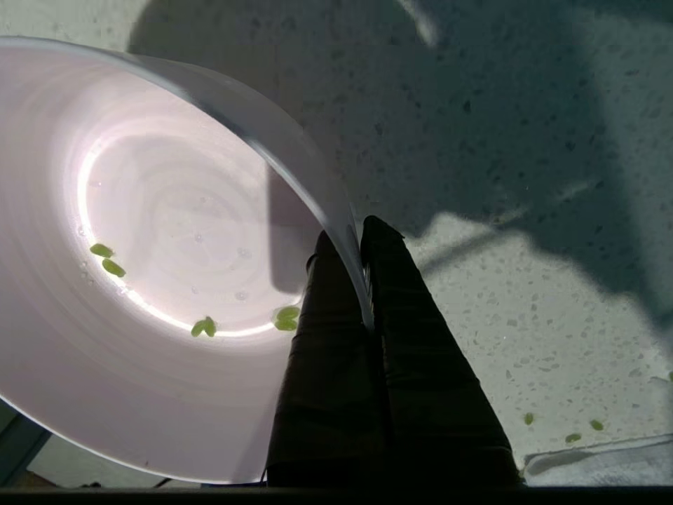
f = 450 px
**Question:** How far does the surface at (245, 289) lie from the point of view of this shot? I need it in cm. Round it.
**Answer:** around 15 centimeters

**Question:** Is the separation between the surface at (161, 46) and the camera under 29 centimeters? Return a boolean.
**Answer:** true

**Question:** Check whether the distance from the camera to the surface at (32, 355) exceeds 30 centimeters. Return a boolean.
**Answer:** false

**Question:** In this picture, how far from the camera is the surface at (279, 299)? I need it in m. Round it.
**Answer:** around 0.15 meters

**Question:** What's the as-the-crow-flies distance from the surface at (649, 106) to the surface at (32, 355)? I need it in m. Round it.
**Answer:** around 0.21 meters

